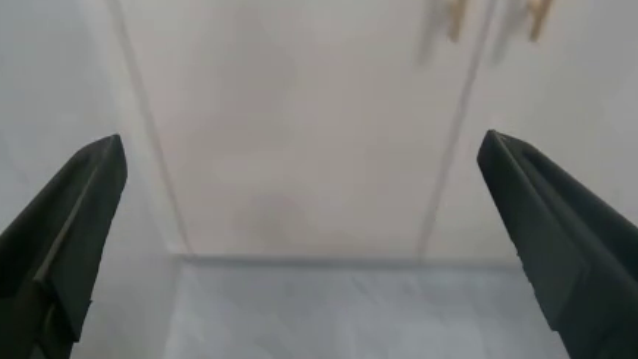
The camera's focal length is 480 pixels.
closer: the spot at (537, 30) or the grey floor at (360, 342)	spot at (537, 30)
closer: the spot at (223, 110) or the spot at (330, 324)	spot at (223, 110)
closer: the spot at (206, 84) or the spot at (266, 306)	spot at (206, 84)
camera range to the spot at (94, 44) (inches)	20
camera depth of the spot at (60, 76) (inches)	19
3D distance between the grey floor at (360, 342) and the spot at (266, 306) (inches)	7
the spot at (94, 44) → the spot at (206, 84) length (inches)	5
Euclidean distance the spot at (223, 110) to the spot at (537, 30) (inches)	14
